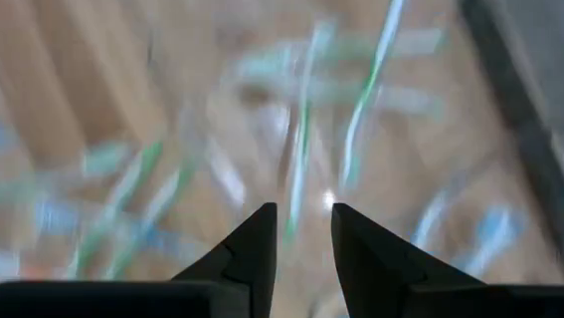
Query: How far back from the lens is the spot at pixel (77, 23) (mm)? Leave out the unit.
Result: 264
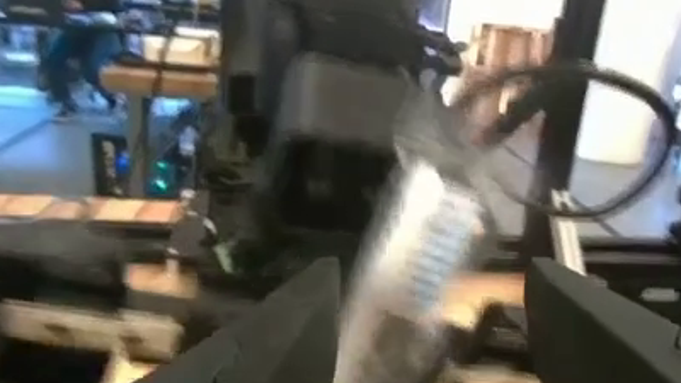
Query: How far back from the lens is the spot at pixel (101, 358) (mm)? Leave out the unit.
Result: 183
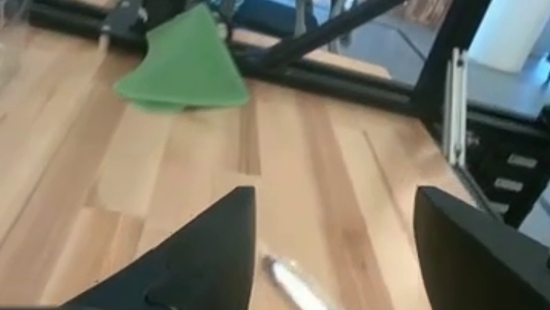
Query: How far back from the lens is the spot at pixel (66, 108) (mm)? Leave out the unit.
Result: 449
